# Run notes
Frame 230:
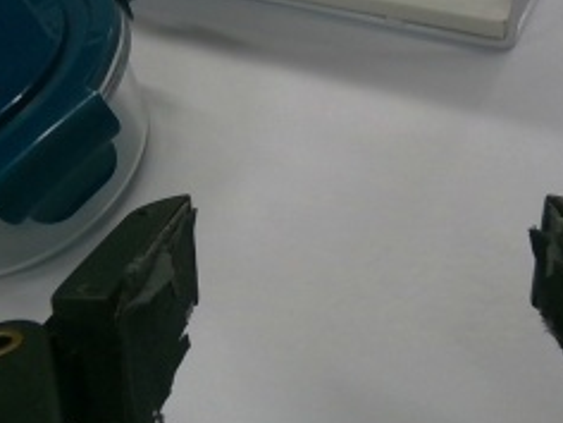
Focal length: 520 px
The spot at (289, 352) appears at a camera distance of 0.183 m.
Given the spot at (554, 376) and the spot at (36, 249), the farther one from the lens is the spot at (36, 249).
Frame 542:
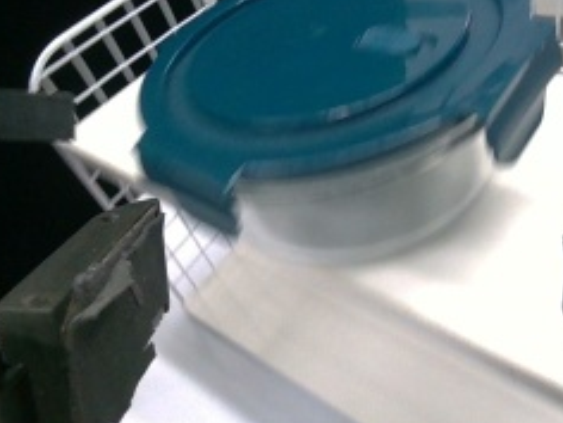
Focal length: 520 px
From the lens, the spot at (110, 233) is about 0.087 m away.
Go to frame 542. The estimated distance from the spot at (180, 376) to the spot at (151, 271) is 0.371 m.
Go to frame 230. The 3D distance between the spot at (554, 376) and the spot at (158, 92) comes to 0.222 m.
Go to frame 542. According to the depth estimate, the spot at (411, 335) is 0.374 m from the camera.
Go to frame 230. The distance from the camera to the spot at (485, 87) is 0.228 m.
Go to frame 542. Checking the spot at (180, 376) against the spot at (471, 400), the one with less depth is the spot at (471, 400).
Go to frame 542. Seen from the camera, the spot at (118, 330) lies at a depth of 0.080 m.
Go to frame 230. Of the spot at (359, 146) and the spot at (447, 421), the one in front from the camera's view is the spot at (447, 421).
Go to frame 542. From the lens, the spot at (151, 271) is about 0.091 m away.
